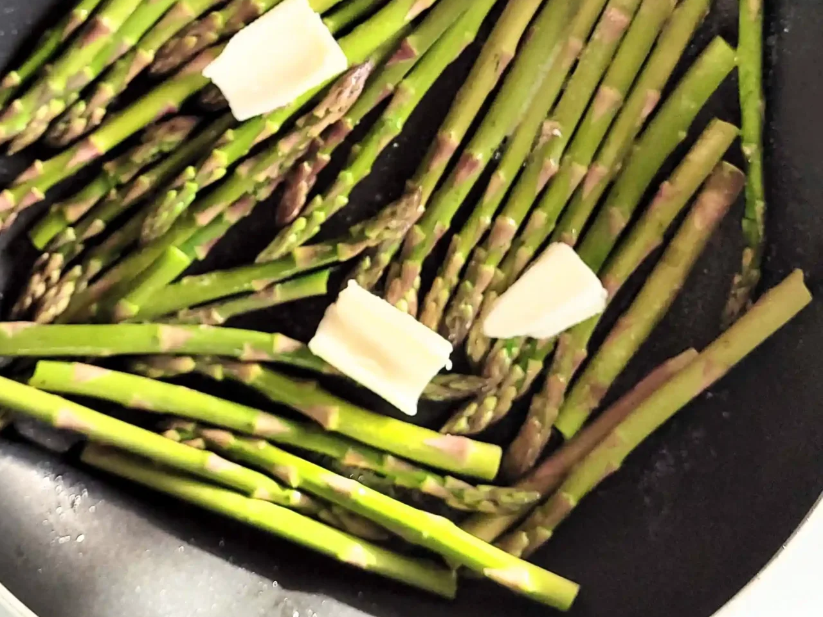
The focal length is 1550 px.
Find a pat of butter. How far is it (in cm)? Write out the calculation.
Position in the image: (380, 347)
Edge pixels: (326, 311), (429, 380)
Span in pixels = √((429 - 326)² + (380 - 311)²) = 124 px
Real span ≈ 3.6 cm
Distance = focal length · real span / span in pixels = 1550 · 3.6 / 124 = 45.0 cm
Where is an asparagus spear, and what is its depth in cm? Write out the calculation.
Position in the image: (260, 423)
Edge pixels: (36, 367), (501, 456)
Span in pixels = √((501 - 36)² + (456 - 367)²) = 473 px
Real span ≈ 13.9 cm
Distance = focal length · real span / span in pixels = 1550 · 13.9 / 473 = 45.5 cm
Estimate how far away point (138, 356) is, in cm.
46.5
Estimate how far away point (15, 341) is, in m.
0.444
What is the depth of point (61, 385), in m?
0.444
